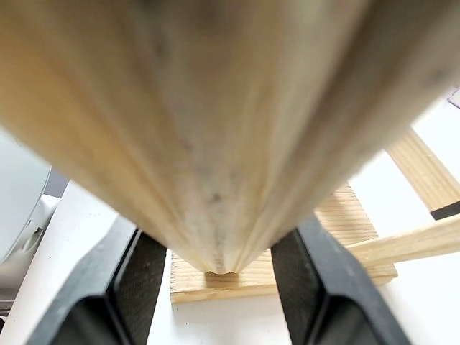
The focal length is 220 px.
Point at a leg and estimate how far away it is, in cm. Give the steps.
Position in the image: (216, 122)
Edge pixels: (14, 136), (401, 136)
Apparent span = 401 - 14 = 387 px
Physical span ≈ 7.3 cm
Depth = focal length * physical span / apparent span = 220 * 7.3 / 387 = 4.1 cm
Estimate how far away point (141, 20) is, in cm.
2.9
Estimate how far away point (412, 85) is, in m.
0.035
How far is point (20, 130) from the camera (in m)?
0.037
